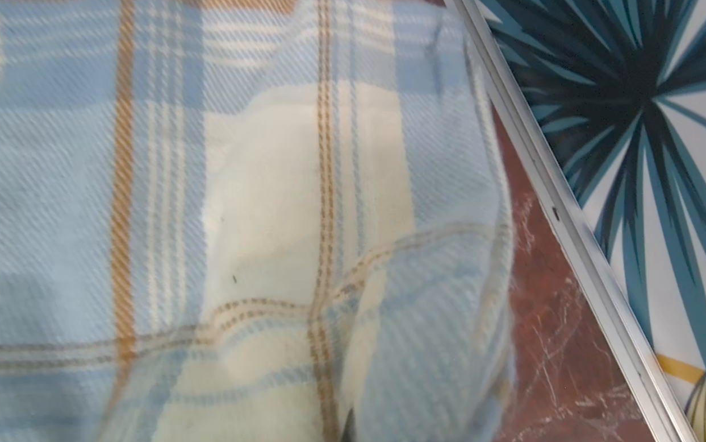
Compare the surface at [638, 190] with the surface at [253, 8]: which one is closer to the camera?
surface at [253, 8]
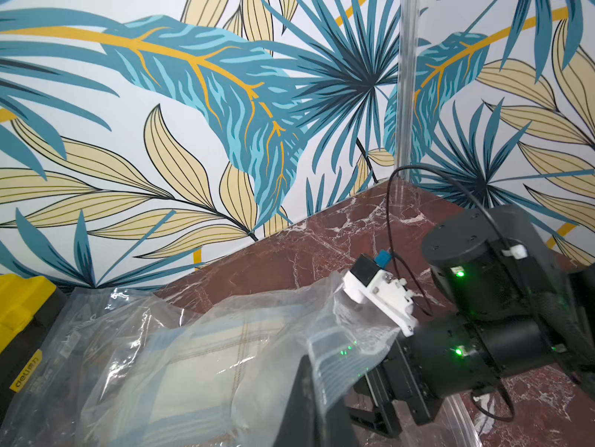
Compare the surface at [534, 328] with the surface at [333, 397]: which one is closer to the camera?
surface at [333, 397]
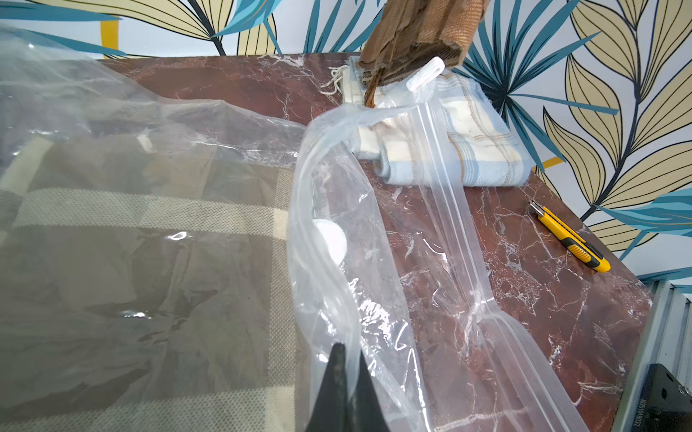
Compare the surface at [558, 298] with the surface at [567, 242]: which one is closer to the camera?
surface at [558, 298]
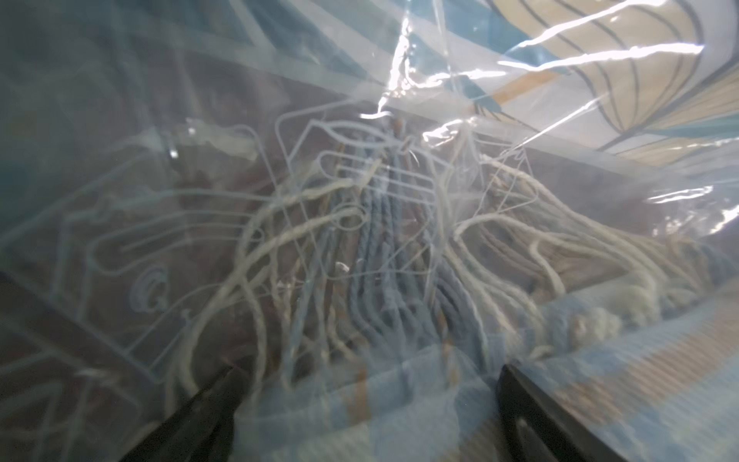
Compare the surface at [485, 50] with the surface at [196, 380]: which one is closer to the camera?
surface at [196, 380]
